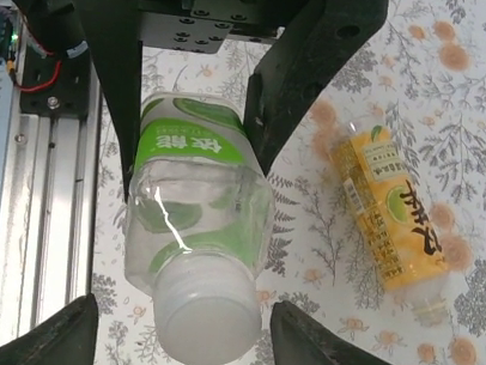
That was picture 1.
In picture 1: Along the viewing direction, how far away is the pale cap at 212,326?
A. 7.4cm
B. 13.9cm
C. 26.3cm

B.

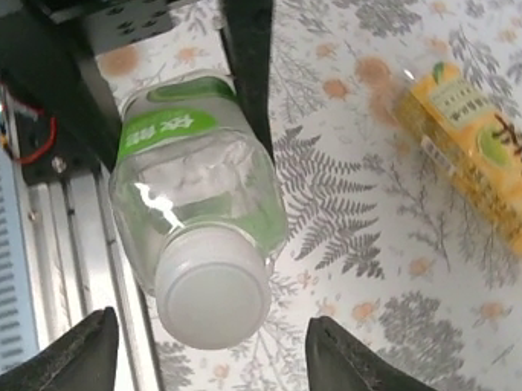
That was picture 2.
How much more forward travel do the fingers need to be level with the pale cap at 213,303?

1.3cm

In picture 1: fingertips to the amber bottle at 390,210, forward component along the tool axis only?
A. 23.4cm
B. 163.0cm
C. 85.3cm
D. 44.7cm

A.

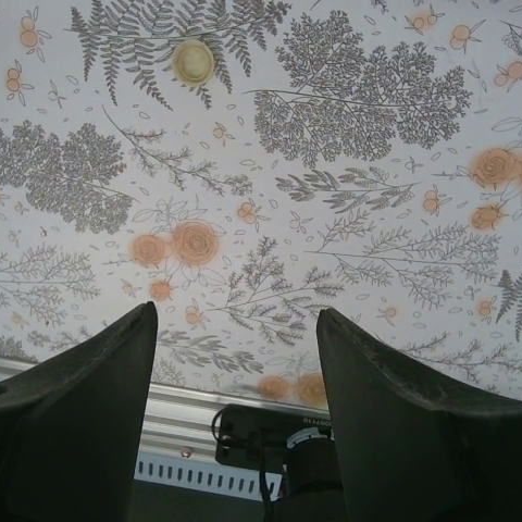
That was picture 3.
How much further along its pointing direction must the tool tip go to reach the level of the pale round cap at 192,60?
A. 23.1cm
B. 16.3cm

A.

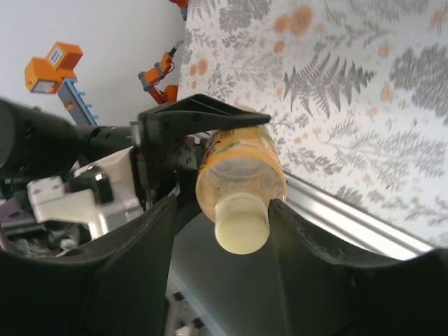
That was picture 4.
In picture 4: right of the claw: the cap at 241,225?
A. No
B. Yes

B.

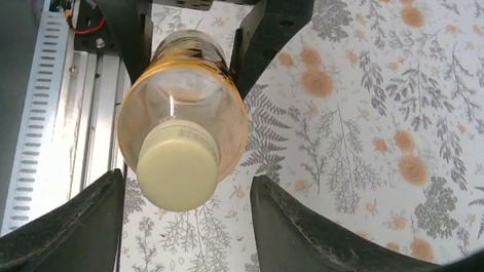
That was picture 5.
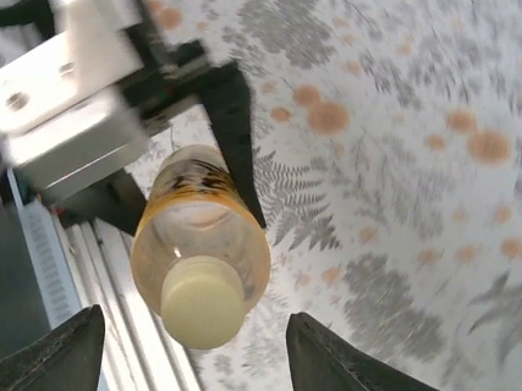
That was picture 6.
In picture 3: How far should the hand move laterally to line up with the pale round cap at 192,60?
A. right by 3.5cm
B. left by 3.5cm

B.

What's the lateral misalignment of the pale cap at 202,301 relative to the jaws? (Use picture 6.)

right by 0.2cm

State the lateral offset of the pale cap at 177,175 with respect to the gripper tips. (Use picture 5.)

left by 0.3cm

